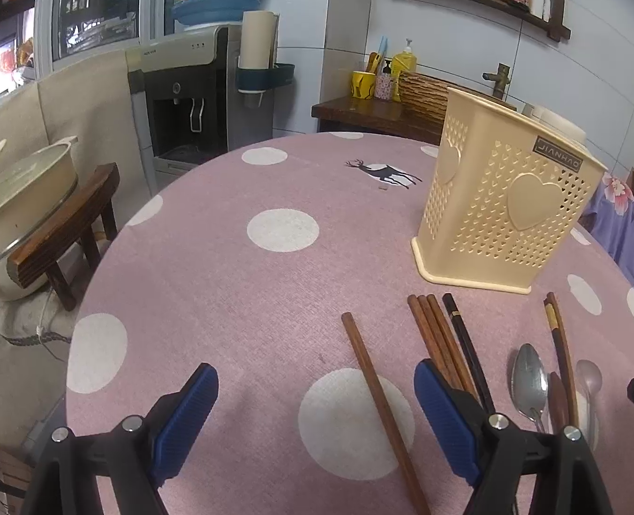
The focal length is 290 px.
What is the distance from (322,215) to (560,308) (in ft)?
0.933

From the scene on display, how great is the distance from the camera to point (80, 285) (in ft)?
1.097

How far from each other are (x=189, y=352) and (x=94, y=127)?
32.99 inches

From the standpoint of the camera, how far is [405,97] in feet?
2.431

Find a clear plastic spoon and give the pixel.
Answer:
[591, 384]

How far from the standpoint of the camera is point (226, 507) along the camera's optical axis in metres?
0.100

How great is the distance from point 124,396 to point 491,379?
255mm

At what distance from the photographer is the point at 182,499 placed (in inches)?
3.88

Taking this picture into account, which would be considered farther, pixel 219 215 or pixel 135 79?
pixel 135 79

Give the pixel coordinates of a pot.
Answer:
[11, 215]

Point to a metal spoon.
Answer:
[528,389]

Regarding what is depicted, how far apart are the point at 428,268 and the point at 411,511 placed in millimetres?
191

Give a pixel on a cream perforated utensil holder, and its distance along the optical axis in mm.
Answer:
(504,210), 182 mm

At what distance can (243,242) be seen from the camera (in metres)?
0.260

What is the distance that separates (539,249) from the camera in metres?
0.201

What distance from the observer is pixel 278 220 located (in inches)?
11.40

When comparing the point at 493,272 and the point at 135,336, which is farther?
the point at 493,272

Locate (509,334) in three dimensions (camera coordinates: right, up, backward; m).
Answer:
(0.163, -0.061, -0.198)

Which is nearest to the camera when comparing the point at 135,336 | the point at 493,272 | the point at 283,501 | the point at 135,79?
the point at 283,501

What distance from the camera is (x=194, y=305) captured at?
0.659 ft

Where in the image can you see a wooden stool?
[63, 234]

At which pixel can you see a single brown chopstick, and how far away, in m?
[387, 421], 0.144 m

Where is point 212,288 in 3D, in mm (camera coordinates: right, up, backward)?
(-83, -24, -215)
